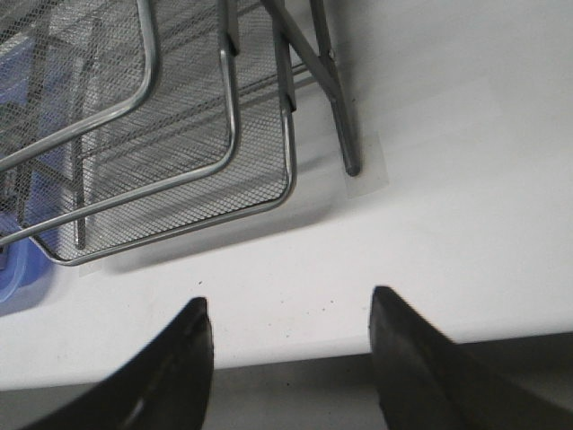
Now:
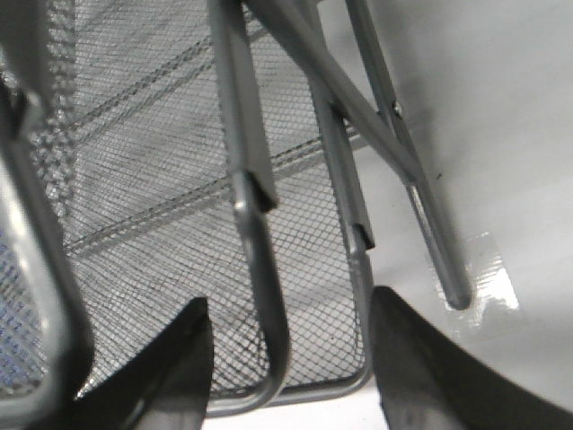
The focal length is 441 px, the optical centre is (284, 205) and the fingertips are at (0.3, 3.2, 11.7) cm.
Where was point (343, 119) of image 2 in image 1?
[289, 44]
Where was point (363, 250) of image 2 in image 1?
[289, 112]
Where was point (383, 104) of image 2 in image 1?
[322, 51]
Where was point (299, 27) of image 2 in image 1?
out of view
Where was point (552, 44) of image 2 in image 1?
[428, 22]
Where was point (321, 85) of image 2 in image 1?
[275, 20]
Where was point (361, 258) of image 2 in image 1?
[288, 116]
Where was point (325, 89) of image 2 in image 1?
[278, 23]
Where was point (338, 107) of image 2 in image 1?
[285, 34]
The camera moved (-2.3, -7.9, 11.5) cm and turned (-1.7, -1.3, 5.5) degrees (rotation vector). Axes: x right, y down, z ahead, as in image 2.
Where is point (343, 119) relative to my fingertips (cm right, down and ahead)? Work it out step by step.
In image 1: (289, 44)
Lens distortion: small
Corrected for the turn = (289, 44) rotated by (1.7, 1.3, -5.5) degrees = (283, 29)
Parallax in y = 29 - 119 = -90 px
Pixels from centre = 29 - 205 = -176 px
Depth = (focal length · move down - pixels from centre · move ahead) / parallax = (441 · (-7.9) - (-176) · 11.5) / (-90) = (-3483.9 - (-2024)) / (-90) = -1459.9 / (-90) = 16.2 cm
Right of the camera = (x - centre x) · depth / focal length = (343 - 284) · 16.2 / 441 = 2.2 cm
Down from the camera = (y - centre y) · depth / focal length = (119 - 205) · 16.2 / 441 = -3.2 cm
From the fingertips = (right, down, depth) - fingertips = (2.2, -3.2, 16.2) - (0.3, 3.2, 11.7) = (1.9, -6.4, 4.5) cm
Would the fingertips close on that exact spot? no
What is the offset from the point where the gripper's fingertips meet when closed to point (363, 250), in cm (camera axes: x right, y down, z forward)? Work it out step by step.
In image 1: (289, 112)
Lens distortion: small
Corrected for the turn = (289, 112) rotated by (1.7, 1.3, -5.5) degrees = (289, 98)
Parallax in y = 98 - 250 = -152 px
Pixels from centre = 98 - 205 = -107 px
Depth = (focal length · move down - pixels from centre · move ahead) / parallax = (441 · (-7.9) - (-107) · 11.5) / (-152) = (-3483.9 - (-1230.5)) / (-152) = -2253.4 / (-152) = 14.8 cm
Right of the camera = (x - centre x) · depth / focal length = (363 - 284) · 14.8 / 441 = 2.7 cm
Down from the camera = (y - centre y) · depth / focal length = (250 - 205) · 14.8 / 441 = 1.5 cm
From the fingertips = (right, down, depth) - fingertips = (2.7, 1.5, 14.8) - (0.3, 3.2, 11.7) = (2.4, -1.7, 3.1) cm
Would the fingertips close on that exact spot? no
